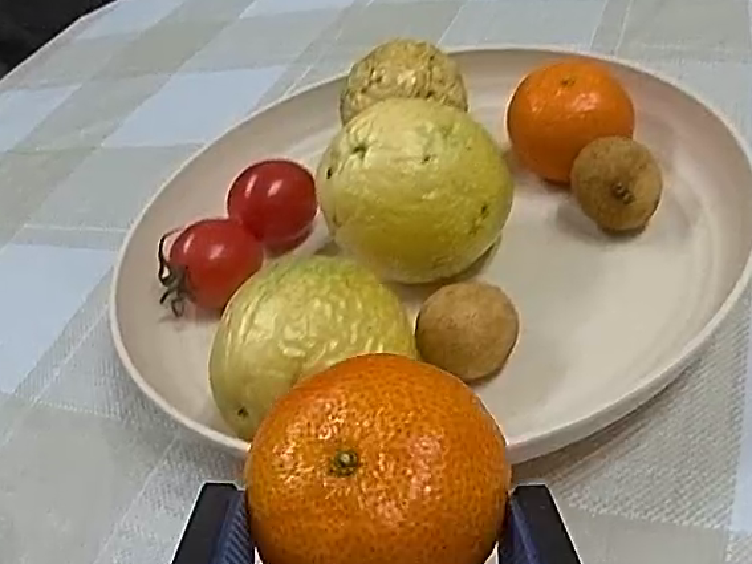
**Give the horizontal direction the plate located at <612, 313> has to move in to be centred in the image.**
left

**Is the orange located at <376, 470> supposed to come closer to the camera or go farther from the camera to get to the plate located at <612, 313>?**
farther

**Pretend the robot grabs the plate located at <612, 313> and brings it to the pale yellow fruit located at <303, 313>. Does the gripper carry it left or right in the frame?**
left

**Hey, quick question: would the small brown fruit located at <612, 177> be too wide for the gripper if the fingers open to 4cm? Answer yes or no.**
no

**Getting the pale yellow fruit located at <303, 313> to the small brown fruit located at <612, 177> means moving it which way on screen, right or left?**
right

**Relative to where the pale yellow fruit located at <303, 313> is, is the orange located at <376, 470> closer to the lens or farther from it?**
closer

